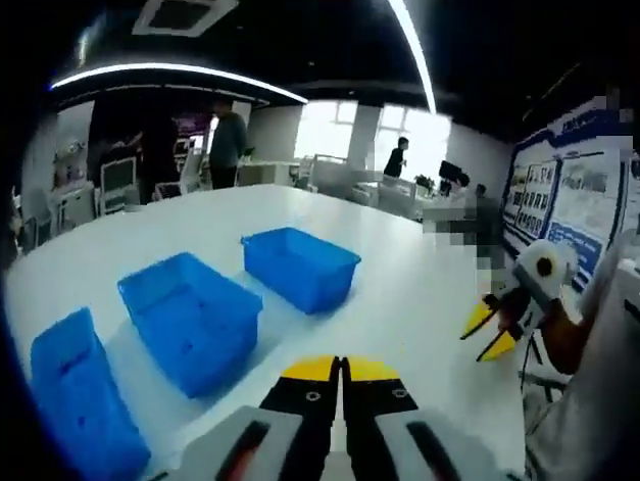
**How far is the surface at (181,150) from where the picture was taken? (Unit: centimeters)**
237.0

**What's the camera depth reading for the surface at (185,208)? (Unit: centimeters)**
63.6

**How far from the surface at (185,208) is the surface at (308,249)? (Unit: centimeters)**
52.4

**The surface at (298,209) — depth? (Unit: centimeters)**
77.6

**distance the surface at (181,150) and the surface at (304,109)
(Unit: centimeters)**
334.8

